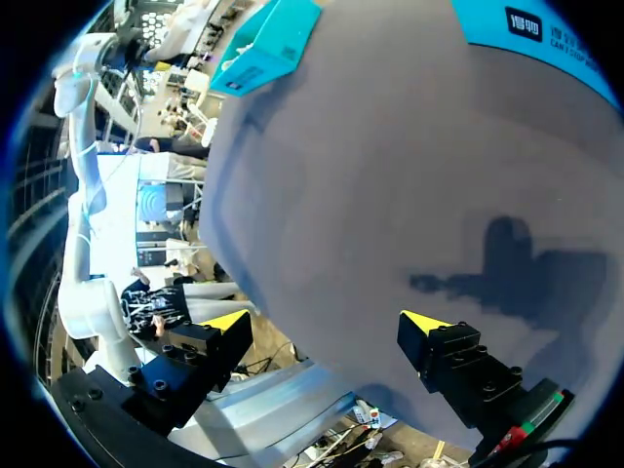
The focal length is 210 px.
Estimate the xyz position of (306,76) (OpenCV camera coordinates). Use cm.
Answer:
(-4.5, -38.1, 36.6)

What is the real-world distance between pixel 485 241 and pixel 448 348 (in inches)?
7.36

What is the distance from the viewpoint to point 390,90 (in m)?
0.25

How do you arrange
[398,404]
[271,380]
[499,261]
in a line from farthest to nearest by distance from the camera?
1. [271,380]
2. [398,404]
3. [499,261]

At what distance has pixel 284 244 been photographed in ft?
1.38

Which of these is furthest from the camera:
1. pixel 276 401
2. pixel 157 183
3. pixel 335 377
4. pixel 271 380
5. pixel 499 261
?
pixel 157 183

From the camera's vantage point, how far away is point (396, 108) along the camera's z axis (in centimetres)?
24.7

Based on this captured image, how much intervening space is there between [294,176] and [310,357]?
0.38 m

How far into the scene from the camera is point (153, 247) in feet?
12.32

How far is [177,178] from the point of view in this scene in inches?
81.63

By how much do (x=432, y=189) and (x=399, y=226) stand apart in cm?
6.7

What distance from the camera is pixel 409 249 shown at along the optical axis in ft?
0.83

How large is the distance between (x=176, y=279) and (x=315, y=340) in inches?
155.18

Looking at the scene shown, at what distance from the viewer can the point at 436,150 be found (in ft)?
0.72

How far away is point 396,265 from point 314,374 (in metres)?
0.59

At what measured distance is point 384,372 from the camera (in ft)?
0.90

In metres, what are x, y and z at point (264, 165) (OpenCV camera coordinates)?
(-0.151, -0.183, 0.467)

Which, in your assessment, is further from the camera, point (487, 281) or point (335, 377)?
point (335, 377)

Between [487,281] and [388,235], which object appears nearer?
[487,281]

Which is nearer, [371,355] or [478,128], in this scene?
[478,128]

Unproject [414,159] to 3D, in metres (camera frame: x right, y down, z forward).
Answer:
(0.118, -0.107, 0.240)

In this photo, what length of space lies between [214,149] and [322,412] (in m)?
1.14

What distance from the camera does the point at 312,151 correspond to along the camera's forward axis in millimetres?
360
